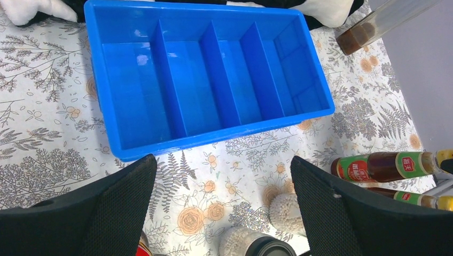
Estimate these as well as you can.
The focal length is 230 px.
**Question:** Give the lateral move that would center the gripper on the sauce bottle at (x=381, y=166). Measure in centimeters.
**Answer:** 25.5 centimeters to the right

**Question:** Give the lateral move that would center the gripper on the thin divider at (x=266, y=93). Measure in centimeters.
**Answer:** 7.0 centimeters to the right

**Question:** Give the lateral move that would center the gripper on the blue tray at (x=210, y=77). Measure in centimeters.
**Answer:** 2.9 centimeters to the left

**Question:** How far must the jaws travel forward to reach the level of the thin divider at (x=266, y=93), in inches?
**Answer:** 8.9 inches

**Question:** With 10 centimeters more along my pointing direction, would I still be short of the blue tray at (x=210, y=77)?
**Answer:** yes

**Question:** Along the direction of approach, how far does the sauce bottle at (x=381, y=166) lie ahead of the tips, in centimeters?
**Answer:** 11.3 centimeters

